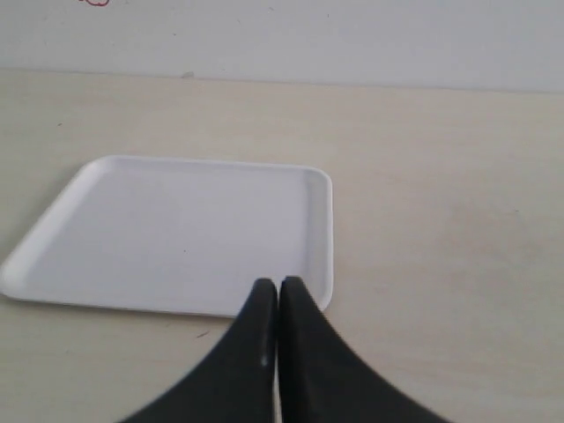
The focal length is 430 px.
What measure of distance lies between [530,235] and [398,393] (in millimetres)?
378

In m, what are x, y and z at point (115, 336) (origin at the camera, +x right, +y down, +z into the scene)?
(-0.116, 0.100, 0.306)

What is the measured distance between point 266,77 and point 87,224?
0.365 meters

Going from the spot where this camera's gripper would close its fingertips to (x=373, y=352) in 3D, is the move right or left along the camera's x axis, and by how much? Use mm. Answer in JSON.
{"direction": "right", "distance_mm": 63}

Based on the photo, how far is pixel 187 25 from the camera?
62.5 cm

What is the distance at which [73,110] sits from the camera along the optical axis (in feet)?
1.913

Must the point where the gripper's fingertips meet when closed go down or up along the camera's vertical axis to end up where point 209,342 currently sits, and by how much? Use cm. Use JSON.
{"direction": "down", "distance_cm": 7.1}

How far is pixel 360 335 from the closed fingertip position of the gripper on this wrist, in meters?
0.205

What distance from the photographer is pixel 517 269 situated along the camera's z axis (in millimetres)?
356

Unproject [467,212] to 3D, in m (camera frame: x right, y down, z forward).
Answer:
(0.177, 0.018, 0.413)

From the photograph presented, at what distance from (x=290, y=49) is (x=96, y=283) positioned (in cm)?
43.0

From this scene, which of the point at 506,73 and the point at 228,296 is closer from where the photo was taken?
the point at 228,296

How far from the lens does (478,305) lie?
1.071ft

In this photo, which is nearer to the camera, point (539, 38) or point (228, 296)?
point (228, 296)

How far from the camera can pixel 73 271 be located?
35.3 centimetres

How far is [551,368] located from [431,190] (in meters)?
0.197

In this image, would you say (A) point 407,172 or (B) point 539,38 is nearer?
(A) point 407,172

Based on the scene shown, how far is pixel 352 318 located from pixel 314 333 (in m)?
0.243

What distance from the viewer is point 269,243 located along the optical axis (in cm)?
37.9

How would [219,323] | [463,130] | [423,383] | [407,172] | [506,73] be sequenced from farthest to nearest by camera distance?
[506,73]
[463,130]
[407,172]
[219,323]
[423,383]

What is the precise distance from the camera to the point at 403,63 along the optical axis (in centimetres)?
62.5

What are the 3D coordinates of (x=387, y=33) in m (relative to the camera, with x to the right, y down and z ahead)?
(0.147, -0.222, 0.603)

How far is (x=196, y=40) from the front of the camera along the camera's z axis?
2.085 ft

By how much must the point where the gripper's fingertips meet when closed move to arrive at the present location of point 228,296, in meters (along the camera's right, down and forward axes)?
(-0.039, 0.047, 0.213)

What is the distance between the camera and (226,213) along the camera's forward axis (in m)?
0.411

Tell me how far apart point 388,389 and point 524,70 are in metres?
0.668

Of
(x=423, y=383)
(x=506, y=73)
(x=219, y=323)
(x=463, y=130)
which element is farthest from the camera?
(x=506, y=73)
